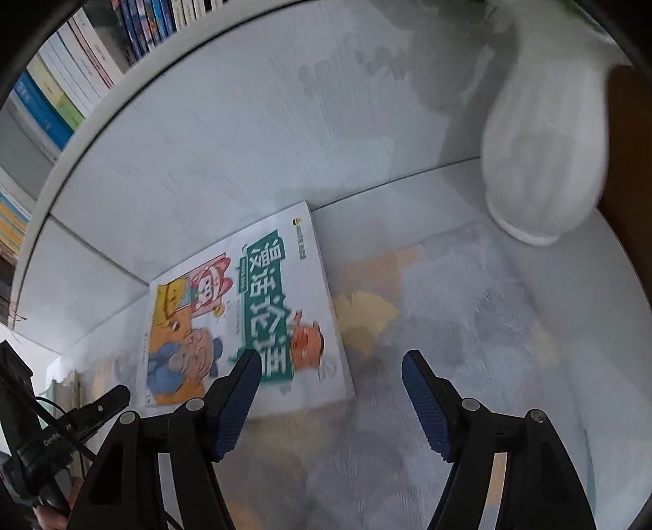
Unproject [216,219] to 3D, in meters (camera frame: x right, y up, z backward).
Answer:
(-0.102, 0.061, -0.207)

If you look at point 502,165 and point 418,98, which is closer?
point 502,165

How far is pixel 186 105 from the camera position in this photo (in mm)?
115

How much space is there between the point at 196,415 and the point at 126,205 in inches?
7.82

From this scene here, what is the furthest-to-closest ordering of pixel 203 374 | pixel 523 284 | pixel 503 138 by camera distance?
pixel 203 374 > pixel 523 284 > pixel 503 138

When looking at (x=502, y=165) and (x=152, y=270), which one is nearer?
(x=502, y=165)

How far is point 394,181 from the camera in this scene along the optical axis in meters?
0.201

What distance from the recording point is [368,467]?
0.108 meters

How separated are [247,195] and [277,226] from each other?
1.50 inches

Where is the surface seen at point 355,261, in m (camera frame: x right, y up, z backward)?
(0.019, 0.017, -0.172)

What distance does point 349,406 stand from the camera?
128 mm

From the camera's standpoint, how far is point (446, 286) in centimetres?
14.3

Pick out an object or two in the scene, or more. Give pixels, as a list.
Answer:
- white vase (542, 163)

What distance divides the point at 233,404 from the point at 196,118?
0.571 ft

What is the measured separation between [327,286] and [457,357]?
0.093m

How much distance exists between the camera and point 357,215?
19.1 centimetres

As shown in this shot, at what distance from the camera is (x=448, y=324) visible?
13.2cm

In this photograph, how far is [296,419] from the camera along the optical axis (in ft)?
0.437
